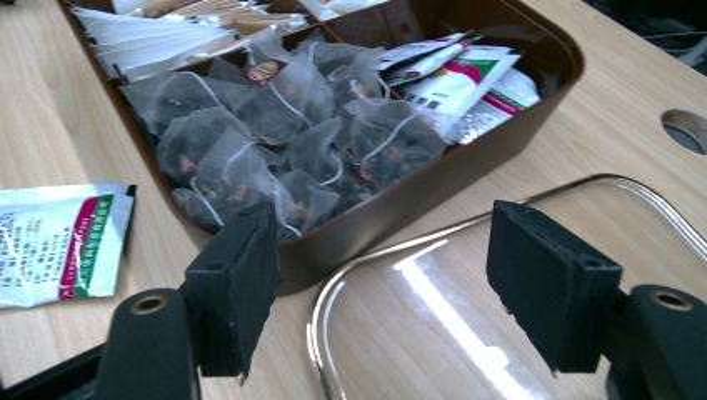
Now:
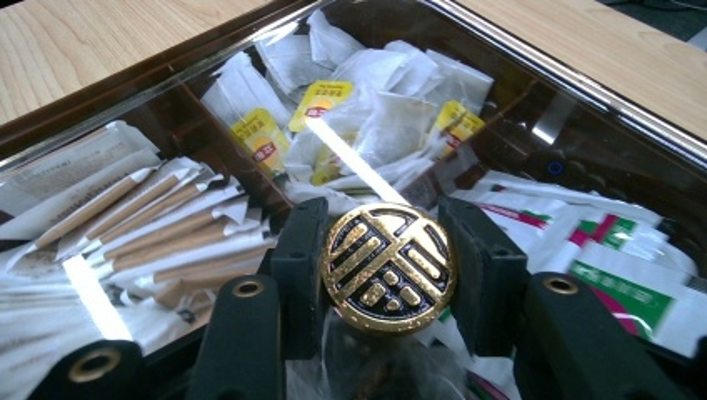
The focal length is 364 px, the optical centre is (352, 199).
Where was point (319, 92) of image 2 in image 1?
out of view
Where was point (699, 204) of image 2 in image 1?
[538, 46]
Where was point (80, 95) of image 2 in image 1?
out of view
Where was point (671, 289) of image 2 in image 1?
[500, 58]
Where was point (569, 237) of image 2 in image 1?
[458, 42]
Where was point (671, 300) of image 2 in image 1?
[499, 62]
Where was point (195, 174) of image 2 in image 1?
out of view
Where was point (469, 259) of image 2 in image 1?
on the gripper
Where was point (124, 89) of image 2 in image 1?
out of view
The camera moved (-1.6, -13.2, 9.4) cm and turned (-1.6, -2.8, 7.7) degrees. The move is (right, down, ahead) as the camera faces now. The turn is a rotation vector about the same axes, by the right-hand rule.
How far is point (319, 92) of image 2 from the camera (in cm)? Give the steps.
Same point in image 1: out of view, so can't triangulate
Depth by eye: about 18.3 cm
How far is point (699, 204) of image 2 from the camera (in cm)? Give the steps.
Same point in image 1: (538, 46)
Lens distortion: small
Without the rotation = (538, 46) rotated by (1.6, 2.8, -7.7) degrees = (540, 4)
Disparity in y = 4 - 204 = -200 px
Pixels from centre = 4 - 199 = -195 px
Depth = (focal length * move down - pixels from centre * move ahead) / disparity = (364 * (-13.2) - (-195) * 9.4) / (-200) = (-4804.8 - (-1833)) / (-200) = -2971.8 / (-200) = 14.9 cm
